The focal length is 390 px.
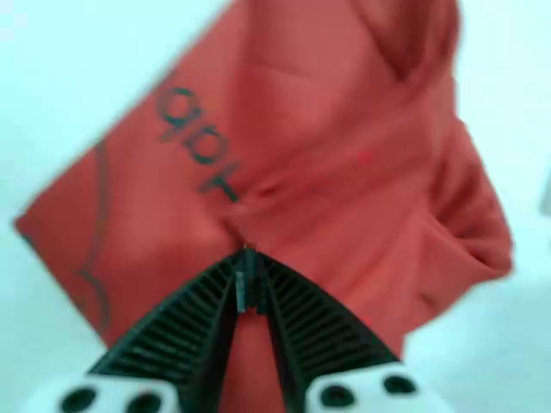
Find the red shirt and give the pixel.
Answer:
(344, 154)

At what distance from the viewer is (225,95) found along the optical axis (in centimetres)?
15.3

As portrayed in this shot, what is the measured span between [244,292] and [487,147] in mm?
124

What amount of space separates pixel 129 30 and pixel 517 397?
24.3 centimetres

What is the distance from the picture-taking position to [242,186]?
0.502 feet

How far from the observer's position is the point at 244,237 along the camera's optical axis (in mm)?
151

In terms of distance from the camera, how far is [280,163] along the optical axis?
15.0cm

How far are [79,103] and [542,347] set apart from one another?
9.34 inches

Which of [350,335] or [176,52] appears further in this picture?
[176,52]

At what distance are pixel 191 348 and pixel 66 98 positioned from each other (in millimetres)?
134

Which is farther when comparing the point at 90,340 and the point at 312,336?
the point at 90,340

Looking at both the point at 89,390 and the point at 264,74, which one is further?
the point at 264,74

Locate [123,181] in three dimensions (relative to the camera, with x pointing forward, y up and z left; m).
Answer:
(0.156, 0.010, 0.061)

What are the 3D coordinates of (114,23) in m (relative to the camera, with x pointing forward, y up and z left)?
(0.164, 0.077, 0.068)

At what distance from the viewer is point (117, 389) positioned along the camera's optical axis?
0.074 meters

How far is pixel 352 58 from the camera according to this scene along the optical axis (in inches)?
5.98

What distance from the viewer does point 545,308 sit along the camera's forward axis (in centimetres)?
17.9

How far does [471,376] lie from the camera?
0.604 ft
